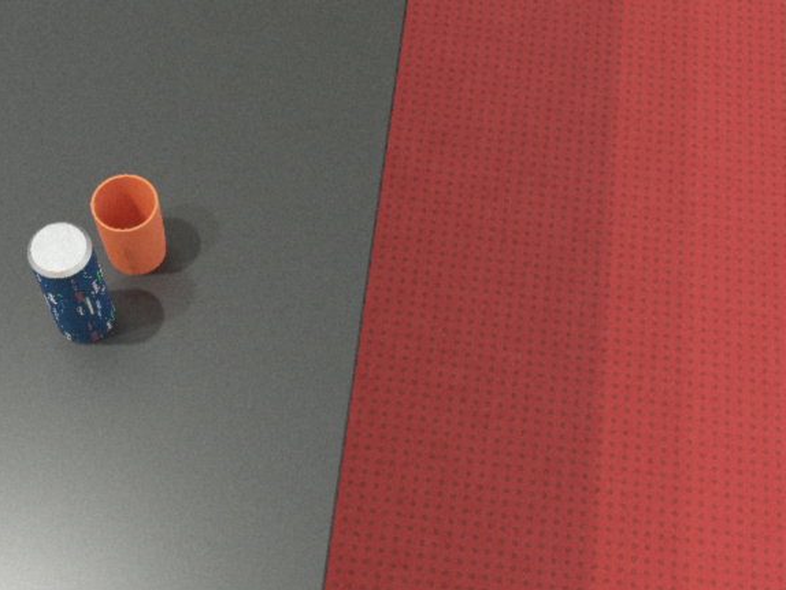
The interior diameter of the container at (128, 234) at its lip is 2.1 in.
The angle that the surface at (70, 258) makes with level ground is 1 degree.
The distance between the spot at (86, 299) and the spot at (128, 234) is 2.8 in.
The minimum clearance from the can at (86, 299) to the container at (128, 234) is 1.1 in.
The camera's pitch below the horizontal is 63 degrees.
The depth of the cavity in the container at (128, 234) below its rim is 3.1 in.
